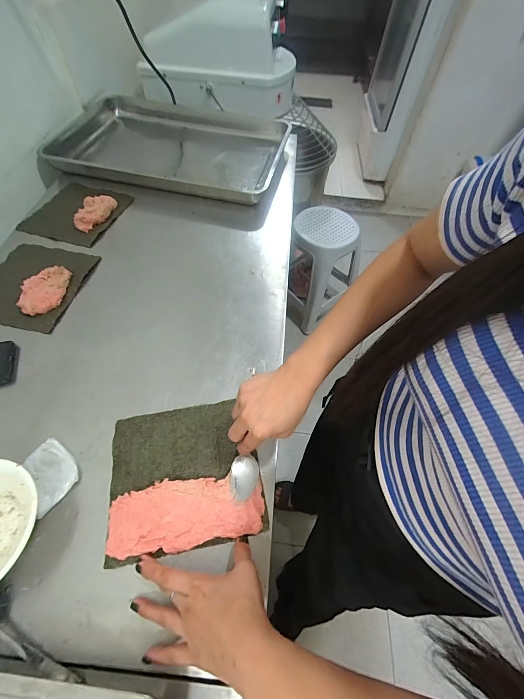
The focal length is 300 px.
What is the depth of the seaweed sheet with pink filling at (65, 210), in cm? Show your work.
Edges: (17, 229), (133, 198)
True size ~ 27.8 cm
Size in the image = sqrt((133 - 17)**2 + (229 - 198)**2) = 120 px
Distance = focal length * true size / size in the image = 300 * 27.8 / 120 = 69.5 cm
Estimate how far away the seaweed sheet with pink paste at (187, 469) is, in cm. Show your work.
Edges: (108, 521), (263, 486)
True size ~ 21.4 cm
Size in the image = sqrt((263 - 108)**2 + (521 - 486)**2) = 159 px
Distance = focal length * true size / size in the image = 300 * 21.4 / 159 = 40.4 cm
